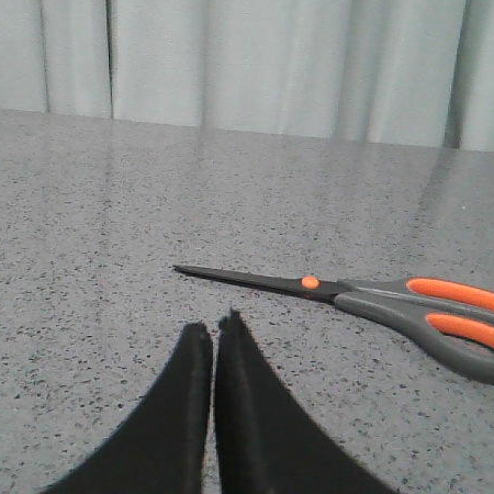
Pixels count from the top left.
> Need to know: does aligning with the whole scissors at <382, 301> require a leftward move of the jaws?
No.
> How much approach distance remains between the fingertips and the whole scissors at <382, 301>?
0.164 m.
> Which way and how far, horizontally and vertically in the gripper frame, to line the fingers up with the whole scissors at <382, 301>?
Right: 0.094 m, down: 0.081 m.
